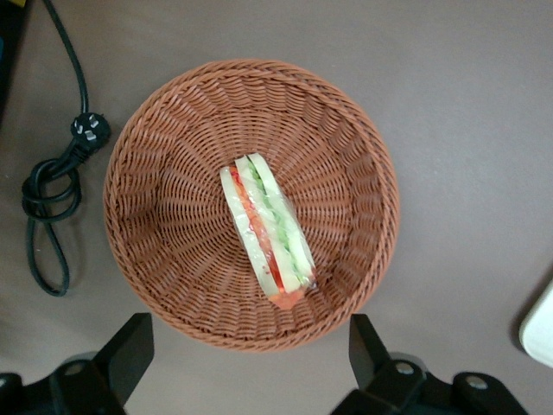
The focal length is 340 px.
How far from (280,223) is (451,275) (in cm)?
23.0

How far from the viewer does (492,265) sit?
1.257ft

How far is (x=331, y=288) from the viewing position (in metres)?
0.367

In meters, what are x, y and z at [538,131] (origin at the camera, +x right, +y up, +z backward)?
(0.276, 0.085, -0.354)

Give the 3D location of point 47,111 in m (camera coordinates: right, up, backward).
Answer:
(-0.259, 0.113, -0.373)

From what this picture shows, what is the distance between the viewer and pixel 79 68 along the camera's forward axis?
360 millimetres

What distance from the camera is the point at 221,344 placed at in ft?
1.173

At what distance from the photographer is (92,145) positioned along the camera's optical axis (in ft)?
1.169

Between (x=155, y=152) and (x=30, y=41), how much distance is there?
184 millimetres

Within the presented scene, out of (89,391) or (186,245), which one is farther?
(186,245)

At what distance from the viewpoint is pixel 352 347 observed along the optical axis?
141 millimetres

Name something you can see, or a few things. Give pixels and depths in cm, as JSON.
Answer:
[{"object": "basket", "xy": [155, 225], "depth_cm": 37.9}, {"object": "sandwich", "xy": [266, 229], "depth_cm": 29.3}]

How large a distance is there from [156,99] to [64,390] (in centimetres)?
27.2

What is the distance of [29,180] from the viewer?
1.207 ft

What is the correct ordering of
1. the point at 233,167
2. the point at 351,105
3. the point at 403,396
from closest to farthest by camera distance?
the point at 403,396 → the point at 351,105 → the point at 233,167

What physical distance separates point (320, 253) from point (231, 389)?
219 millimetres

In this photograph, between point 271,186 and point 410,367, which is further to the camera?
point 271,186

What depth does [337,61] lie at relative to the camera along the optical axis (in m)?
0.350
